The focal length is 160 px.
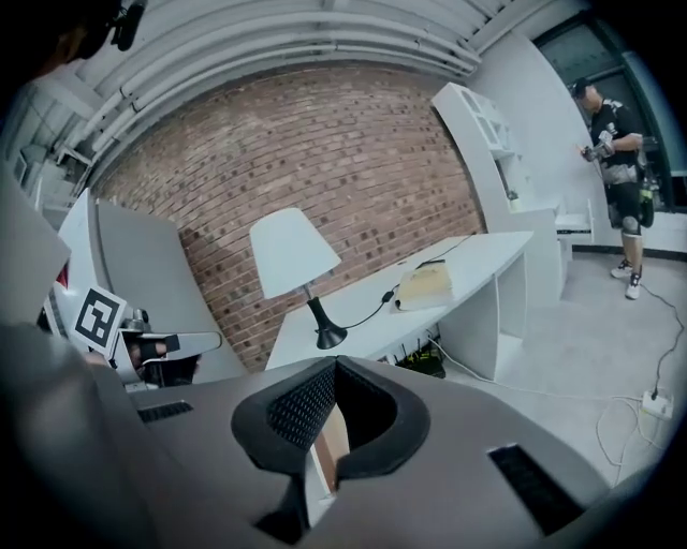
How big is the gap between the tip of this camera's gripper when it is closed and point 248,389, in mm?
61

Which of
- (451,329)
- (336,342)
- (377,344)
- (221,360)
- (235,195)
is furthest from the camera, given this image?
(451,329)

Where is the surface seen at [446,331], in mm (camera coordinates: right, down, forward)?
(653, 346, 899)

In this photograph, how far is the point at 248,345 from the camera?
85.9cm

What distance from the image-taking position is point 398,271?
808 millimetres

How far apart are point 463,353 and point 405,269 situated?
0.634 m

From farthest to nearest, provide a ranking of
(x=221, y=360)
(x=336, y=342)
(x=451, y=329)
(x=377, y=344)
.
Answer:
1. (x=451, y=329)
2. (x=221, y=360)
3. (x=336, y=342)
4. (x=377, y=344)

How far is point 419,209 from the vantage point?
3.318 feet

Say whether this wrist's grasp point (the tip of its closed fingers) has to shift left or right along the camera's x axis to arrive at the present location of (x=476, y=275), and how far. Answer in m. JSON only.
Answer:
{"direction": "right", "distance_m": 0.440}

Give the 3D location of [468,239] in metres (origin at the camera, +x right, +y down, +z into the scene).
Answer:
(0.746, -0.222, 0.811)

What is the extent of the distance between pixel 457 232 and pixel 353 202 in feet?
2.862

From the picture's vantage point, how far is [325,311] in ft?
2.295

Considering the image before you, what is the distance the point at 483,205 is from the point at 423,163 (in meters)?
0.647

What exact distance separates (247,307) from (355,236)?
2.448 ft

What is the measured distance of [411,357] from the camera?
1.053m

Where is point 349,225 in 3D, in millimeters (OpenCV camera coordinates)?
(40, -299, 919)

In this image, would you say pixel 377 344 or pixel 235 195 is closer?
pixel 377 344

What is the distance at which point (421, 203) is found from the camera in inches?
39.78

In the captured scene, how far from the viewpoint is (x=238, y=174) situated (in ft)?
2.431

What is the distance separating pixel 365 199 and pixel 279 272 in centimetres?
80.2

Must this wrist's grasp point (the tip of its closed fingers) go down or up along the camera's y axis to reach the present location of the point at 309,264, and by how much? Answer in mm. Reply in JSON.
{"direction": "up", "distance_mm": 79}

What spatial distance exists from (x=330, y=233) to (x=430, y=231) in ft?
2.350

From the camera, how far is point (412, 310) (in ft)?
1.399

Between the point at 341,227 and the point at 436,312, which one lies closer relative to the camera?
the point at 436,312

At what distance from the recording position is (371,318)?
481mm

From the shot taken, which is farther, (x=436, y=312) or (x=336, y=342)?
(x=336, y=342)

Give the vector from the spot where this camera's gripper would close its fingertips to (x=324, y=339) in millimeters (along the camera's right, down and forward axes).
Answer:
(-42, 118, 322)
